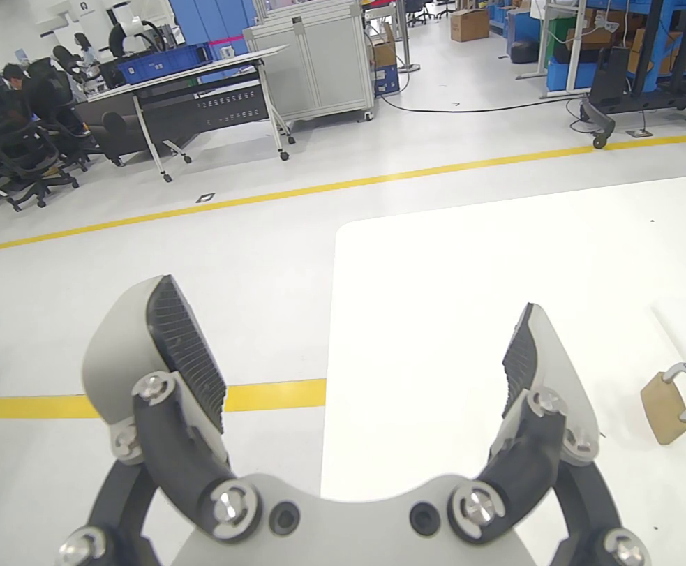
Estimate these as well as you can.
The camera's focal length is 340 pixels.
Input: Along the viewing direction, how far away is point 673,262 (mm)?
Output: 335
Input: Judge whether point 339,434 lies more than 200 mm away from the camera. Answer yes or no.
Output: Yes.
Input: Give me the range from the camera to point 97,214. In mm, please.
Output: 2859
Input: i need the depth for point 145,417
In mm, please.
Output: 77
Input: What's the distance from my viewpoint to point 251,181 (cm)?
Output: 274.9
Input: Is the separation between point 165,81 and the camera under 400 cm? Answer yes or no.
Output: Yes.
